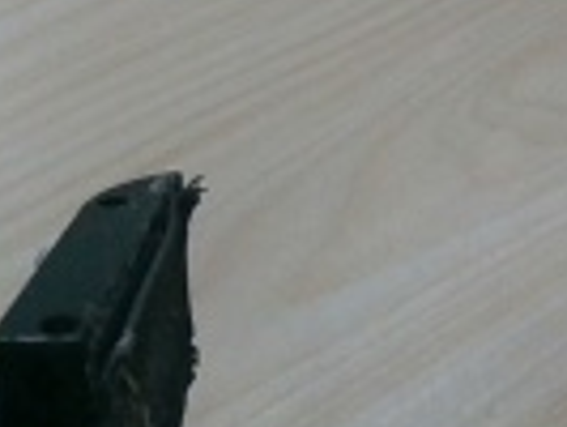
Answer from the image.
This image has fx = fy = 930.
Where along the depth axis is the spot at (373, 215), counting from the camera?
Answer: 225 millimetres from the camera.
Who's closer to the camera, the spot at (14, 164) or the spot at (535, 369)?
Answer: It's the spot at (535, 369).
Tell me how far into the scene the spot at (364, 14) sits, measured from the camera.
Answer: 270 millimetres or so.
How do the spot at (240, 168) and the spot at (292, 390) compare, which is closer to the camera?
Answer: Pretty sure it's the spot at (292, 390).
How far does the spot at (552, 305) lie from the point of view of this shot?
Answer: Roughly 211 millimetres from the viewpoint.
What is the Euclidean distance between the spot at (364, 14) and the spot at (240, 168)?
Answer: Around 69 millimetres.
